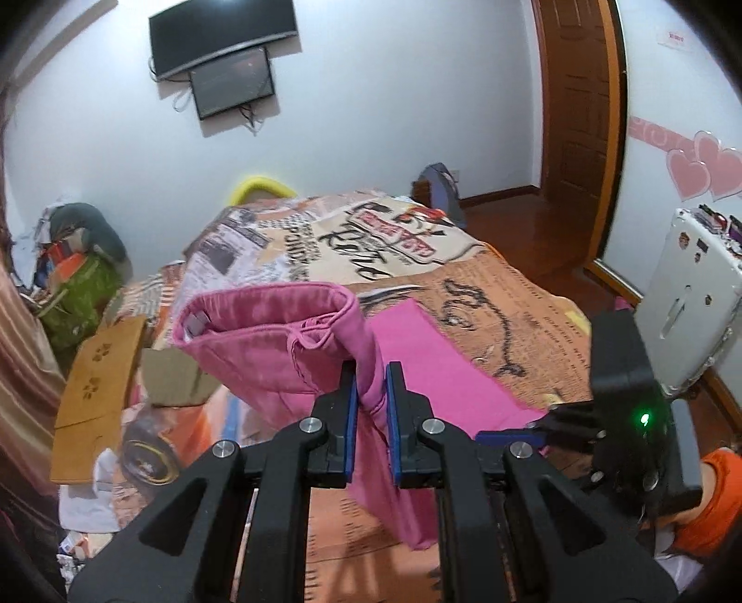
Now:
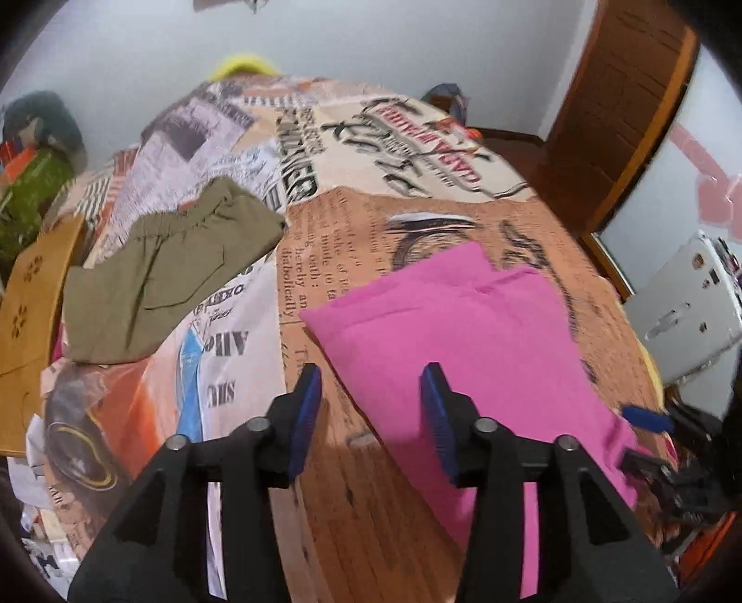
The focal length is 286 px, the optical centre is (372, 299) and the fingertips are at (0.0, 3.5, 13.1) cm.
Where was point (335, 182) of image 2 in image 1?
[321, 280]
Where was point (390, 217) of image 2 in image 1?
[356, 296]
